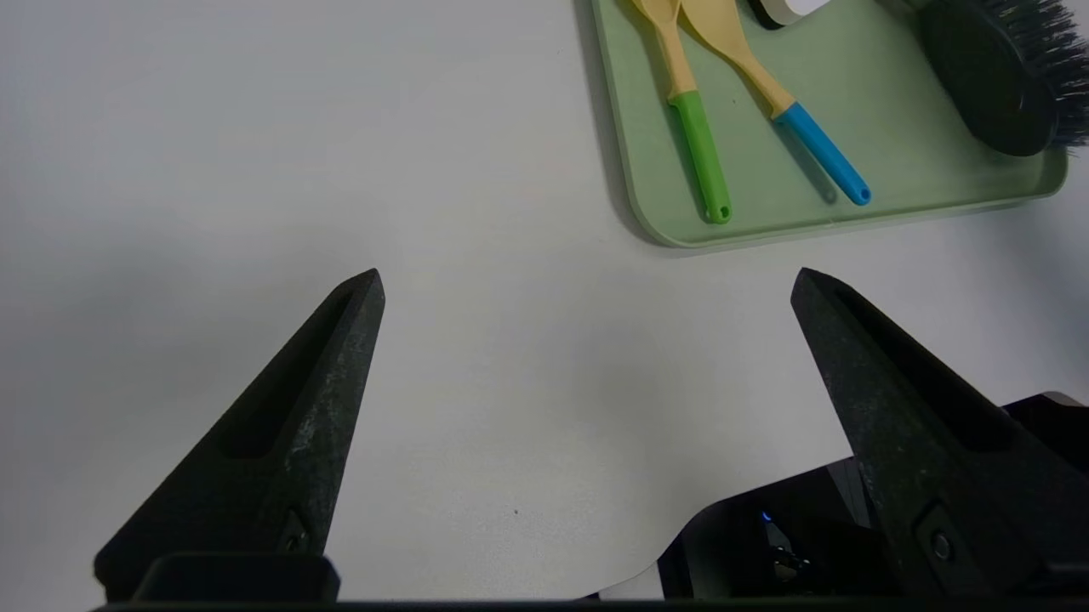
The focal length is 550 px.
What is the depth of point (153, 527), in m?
0.065
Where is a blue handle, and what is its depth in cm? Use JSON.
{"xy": [795, 117], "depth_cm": 33.2}
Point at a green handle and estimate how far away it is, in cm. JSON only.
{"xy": [686, 100], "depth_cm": 30.8}
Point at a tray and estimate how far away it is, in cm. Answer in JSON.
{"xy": [845, 58], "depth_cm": 36.5}
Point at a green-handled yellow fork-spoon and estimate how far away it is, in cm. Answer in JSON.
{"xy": [709, 171], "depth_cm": 31.0}
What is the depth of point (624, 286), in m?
0.304
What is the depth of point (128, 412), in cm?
22.9
